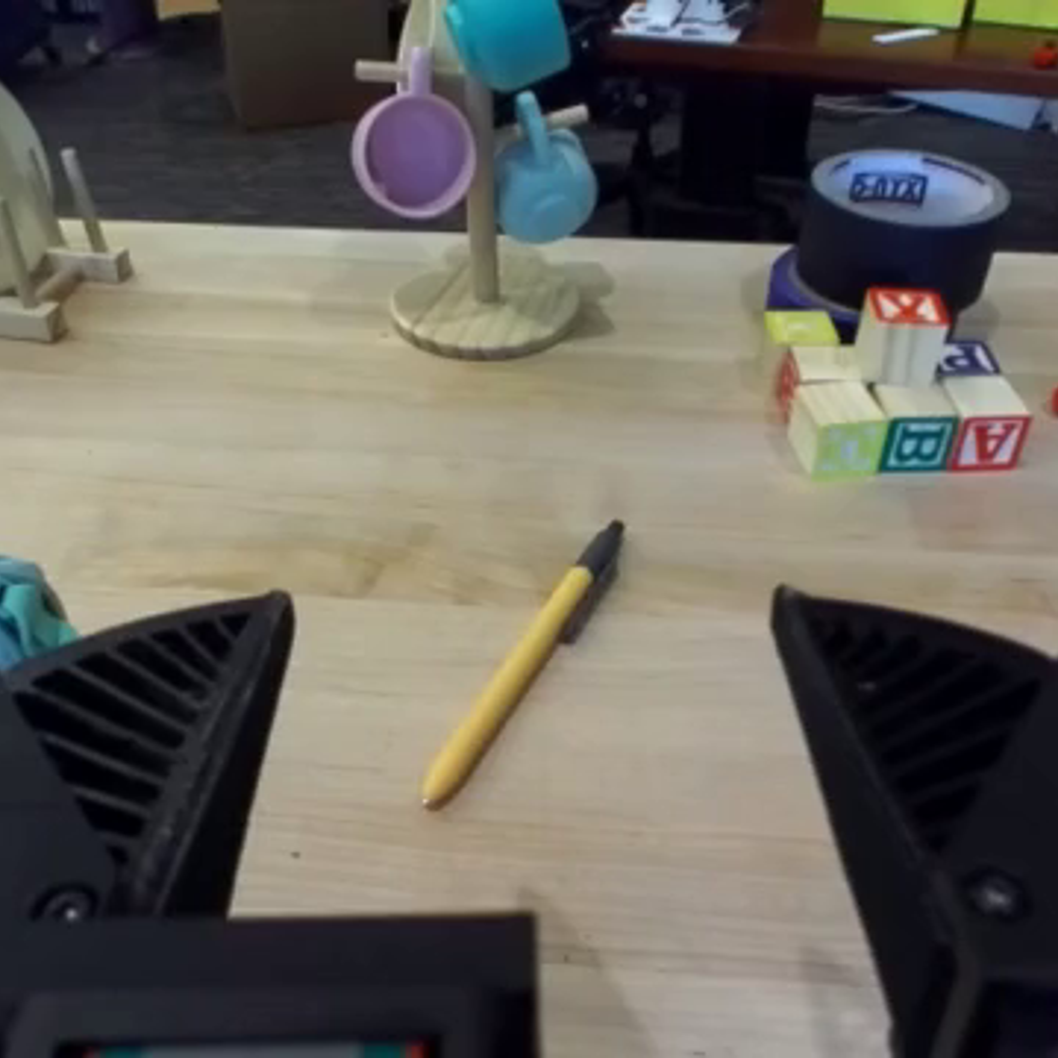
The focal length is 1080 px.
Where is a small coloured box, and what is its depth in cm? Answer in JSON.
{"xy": [836, 424], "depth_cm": 44.4}
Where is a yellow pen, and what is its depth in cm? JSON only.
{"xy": [553, 630], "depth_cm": 38.4}
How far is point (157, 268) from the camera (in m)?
0.614
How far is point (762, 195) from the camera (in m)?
1.515
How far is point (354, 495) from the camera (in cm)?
45.5
